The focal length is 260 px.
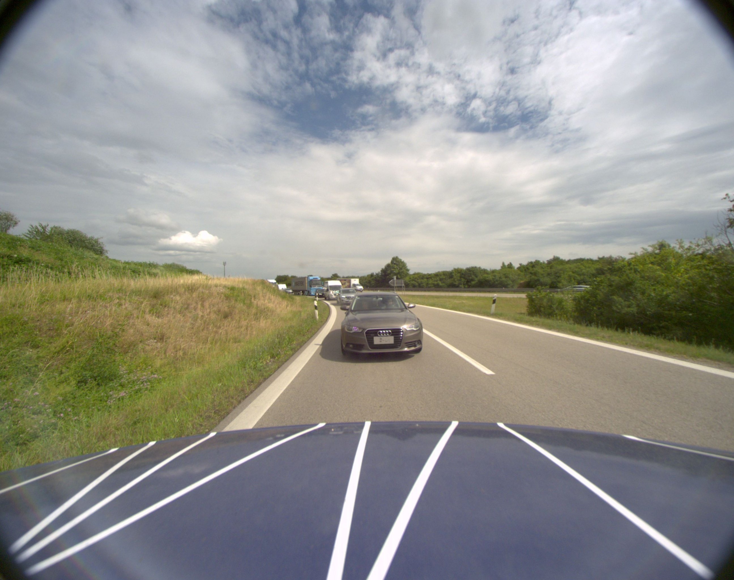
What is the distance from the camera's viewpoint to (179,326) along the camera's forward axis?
351 inches

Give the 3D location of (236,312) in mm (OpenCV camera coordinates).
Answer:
(-6687, 1007, 13026)

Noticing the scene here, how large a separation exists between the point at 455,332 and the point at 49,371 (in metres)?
10.1

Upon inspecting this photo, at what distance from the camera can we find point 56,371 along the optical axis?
4810 millimetres

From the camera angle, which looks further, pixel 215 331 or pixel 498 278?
pixel 498 278

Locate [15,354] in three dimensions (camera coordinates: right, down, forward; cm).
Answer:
(-634, 111, 463)

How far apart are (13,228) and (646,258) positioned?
86175 millimetres

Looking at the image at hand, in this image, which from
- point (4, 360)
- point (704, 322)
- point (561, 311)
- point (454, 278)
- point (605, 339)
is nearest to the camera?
point (4, 360)

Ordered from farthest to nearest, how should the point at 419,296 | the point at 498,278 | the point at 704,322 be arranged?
the point at 498,278 → the point at 419,296 → the point at 704,322

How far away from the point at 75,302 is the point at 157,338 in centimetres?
211

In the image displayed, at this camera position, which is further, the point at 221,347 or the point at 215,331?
the point at 215,331

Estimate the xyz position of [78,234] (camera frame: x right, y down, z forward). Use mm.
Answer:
(-62383, -12527, 55450)

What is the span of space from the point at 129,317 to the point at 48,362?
10.3ft

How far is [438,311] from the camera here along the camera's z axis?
54.5ft

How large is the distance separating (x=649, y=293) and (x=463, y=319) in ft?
25.1

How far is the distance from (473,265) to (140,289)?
242 ft

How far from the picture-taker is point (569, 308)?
16162 mm

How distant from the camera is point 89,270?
14.2 meters

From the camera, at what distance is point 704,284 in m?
8.62

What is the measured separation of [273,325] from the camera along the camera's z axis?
13.9m

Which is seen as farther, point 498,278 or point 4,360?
point 498,278

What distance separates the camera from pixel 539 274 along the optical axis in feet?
191

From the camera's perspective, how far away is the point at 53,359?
4862 millimetres
